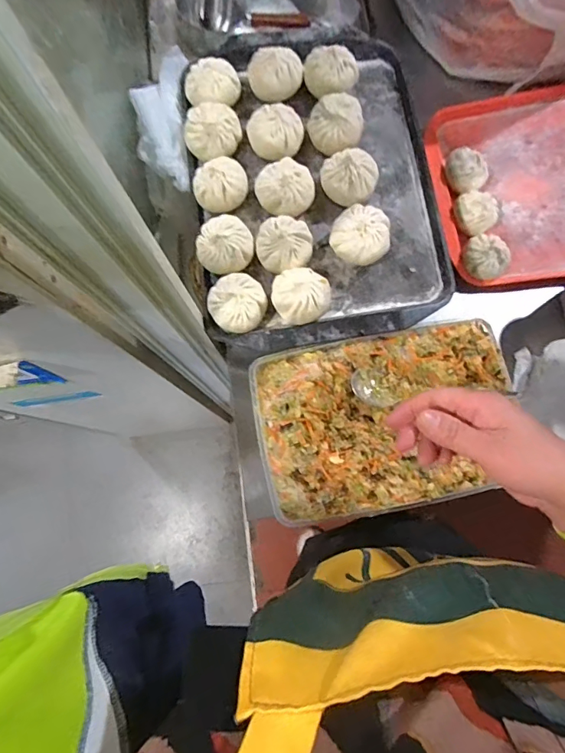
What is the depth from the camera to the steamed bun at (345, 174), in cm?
55.1
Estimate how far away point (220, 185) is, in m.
0.54
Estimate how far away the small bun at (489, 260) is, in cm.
65.4
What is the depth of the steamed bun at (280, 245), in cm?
54.2
